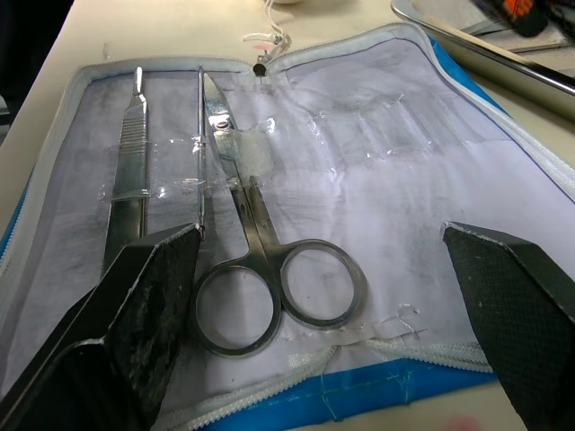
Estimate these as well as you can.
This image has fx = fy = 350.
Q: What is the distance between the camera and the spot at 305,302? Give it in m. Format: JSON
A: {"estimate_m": 0.094}
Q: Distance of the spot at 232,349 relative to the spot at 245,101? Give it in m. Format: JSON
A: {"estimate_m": 0.107}
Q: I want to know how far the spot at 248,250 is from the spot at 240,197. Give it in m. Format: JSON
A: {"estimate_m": 0.019}
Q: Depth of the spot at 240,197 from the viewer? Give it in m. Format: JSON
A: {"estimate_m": 0.113}
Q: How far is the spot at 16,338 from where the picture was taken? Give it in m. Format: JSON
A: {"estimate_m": 0.081}
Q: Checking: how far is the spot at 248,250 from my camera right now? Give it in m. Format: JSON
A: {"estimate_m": 0.103}
